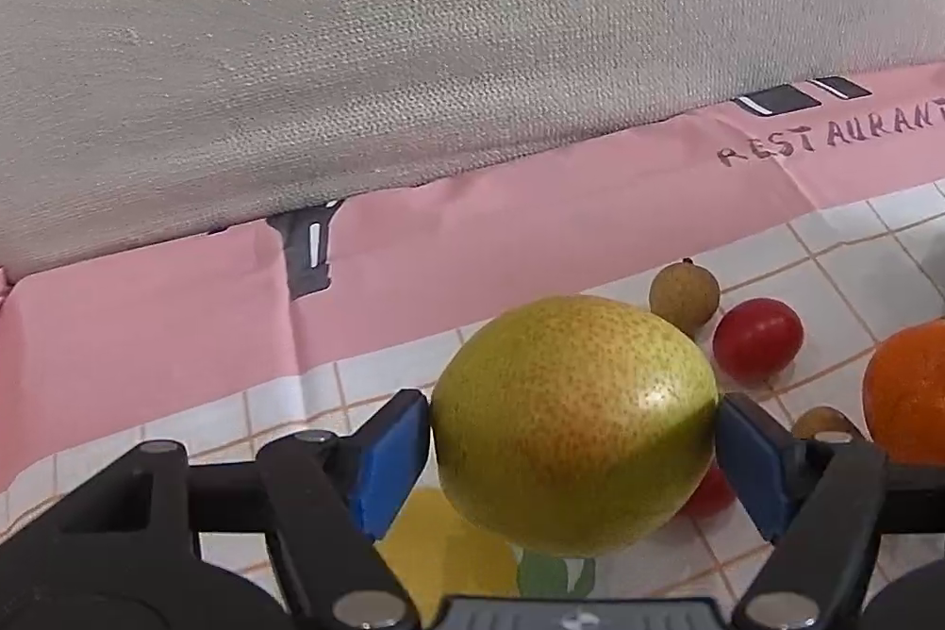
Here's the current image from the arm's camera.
> Exceeds 1 inch in width: the pear located at (571, 415)?
Yes
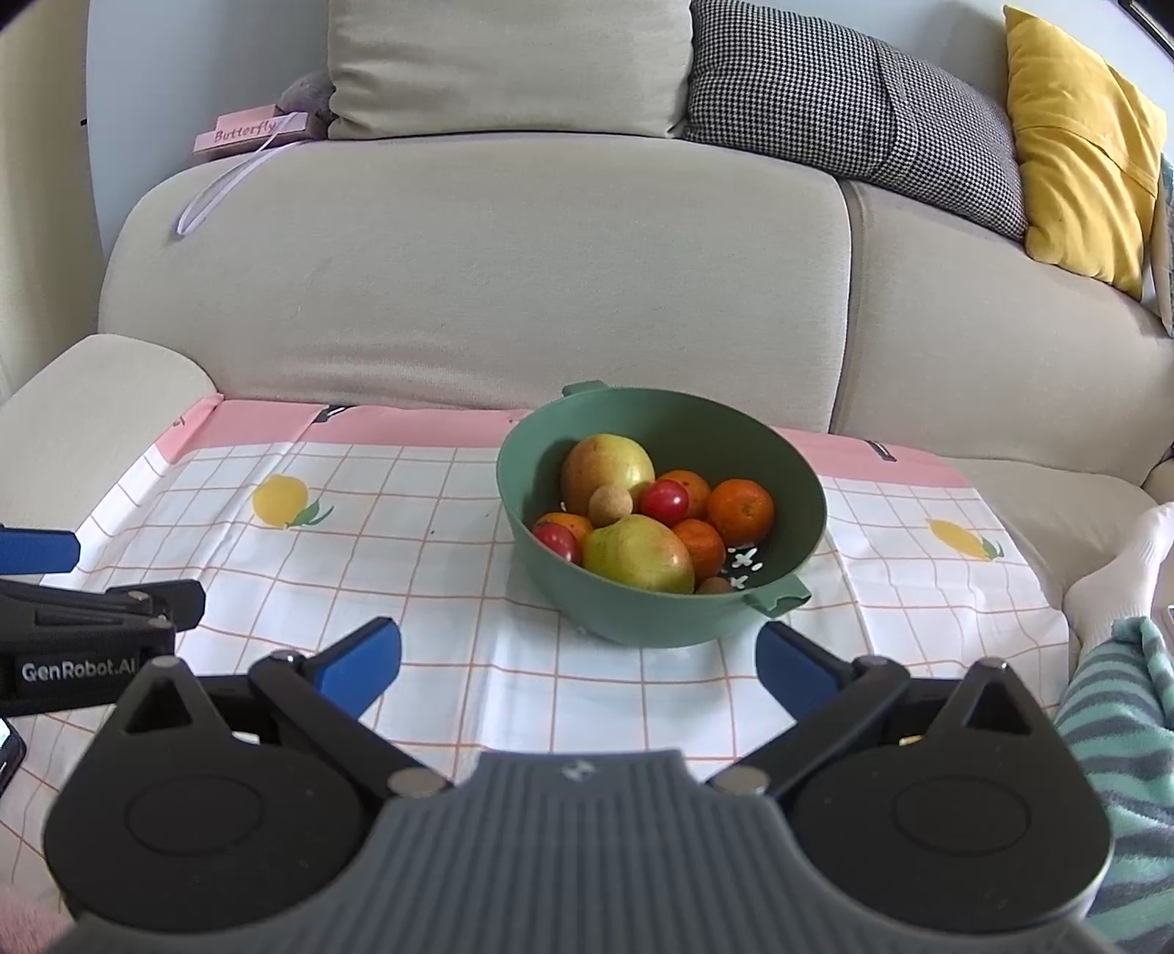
> Exceeds 3.4 inches in width: the orange located at (739, 508)?
No
